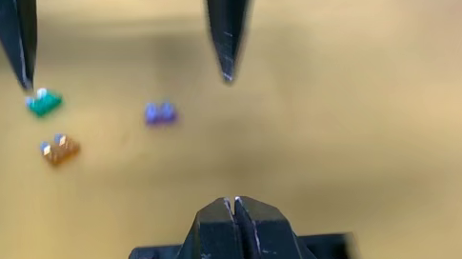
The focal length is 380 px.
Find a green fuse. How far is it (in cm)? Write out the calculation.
Location: (46, 102)
Edge pixels: (31, 110), (54, 93)
Apparent span = √((54 - 31)² + (110 - 93)²) = 29 px
Real span ≈ 1.7 cm
Distance from the camera = focal length × real span / apparent span = 380 × 1.7 / 29 = 22.3 cm
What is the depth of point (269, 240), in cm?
7.1
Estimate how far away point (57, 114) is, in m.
0.218
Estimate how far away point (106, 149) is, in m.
0.204
